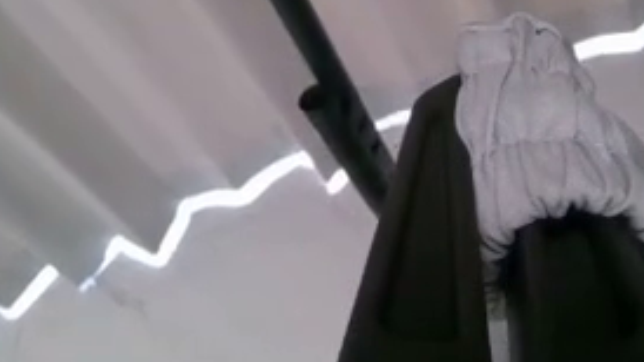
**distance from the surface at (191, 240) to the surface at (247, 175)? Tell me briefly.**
About 0.6 ft apart.

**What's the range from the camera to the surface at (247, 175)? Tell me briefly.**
Maybe 5.1 ft.

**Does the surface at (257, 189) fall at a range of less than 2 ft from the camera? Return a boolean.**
False

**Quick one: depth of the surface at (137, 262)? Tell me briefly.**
Roughly 5.2 ft from the viewpoint.

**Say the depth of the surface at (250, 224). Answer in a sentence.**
It's about 5.0 ft away.

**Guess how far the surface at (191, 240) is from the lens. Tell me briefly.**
Around 5.1 ft.

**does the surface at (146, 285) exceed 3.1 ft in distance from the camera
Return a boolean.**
True

